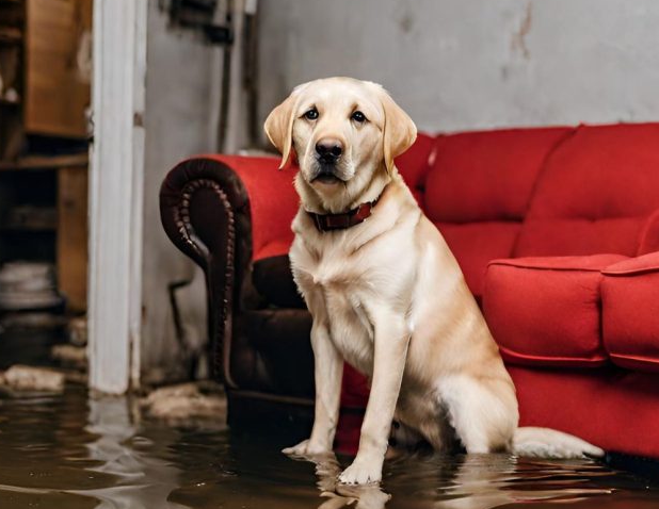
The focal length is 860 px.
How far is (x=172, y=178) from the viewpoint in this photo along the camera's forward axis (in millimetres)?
2534

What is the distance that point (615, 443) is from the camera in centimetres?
184

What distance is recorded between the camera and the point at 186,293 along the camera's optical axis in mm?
3779

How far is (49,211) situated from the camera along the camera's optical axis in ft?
19.0

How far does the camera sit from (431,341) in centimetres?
193

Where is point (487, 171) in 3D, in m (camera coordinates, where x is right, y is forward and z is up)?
(0.53, 2.87, 0.28)

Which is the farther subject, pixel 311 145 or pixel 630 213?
pixel 630 213

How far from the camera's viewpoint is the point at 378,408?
6.00 ft

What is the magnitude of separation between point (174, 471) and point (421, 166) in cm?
159

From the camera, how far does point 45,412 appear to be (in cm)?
276

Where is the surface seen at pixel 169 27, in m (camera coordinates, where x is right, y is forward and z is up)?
(-0.69, 3.64, 0.97)

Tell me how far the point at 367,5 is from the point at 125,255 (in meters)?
1.51

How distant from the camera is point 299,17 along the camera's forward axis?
3998mm

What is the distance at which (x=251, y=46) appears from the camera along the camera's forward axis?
4077mm

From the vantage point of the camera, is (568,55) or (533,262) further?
(568,55)

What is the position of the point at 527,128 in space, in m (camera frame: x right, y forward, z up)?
(0.70, 3.01, 0.45)

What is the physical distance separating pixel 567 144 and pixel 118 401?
179 centimetres

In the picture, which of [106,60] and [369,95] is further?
[106,60]

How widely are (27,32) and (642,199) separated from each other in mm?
4659

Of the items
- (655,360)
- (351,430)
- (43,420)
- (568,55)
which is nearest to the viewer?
(655,360)

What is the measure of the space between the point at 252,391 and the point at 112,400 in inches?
35.7

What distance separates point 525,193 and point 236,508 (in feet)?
5.23

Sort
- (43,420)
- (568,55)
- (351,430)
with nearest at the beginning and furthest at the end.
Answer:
(351,430)
(43,420)
(568,55)
